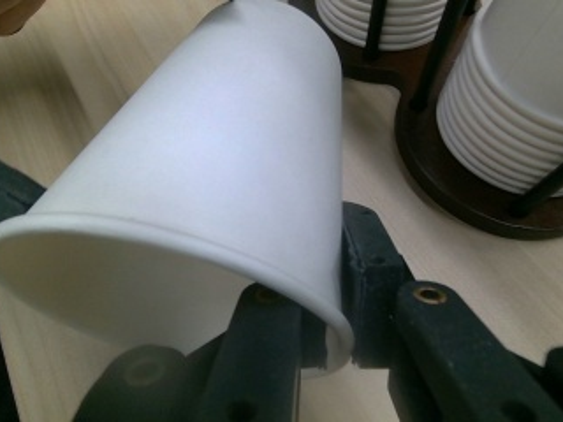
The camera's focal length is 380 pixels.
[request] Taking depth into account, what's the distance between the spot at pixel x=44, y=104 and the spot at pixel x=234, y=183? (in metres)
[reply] About 0.193 m.
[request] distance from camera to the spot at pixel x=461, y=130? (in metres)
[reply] About 0.153 m.
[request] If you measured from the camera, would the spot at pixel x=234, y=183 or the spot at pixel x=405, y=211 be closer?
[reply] The spot at pixel x=234, y=183.
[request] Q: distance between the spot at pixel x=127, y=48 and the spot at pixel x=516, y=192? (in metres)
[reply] About 0.213 m.
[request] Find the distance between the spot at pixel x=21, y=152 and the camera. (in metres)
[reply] About 0.192 m.
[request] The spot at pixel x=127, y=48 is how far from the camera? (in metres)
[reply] About 0.219 m.
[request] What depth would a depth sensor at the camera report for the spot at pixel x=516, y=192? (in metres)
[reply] About 0.153 m.
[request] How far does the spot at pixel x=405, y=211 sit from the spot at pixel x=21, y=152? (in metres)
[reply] About 0.187 m.
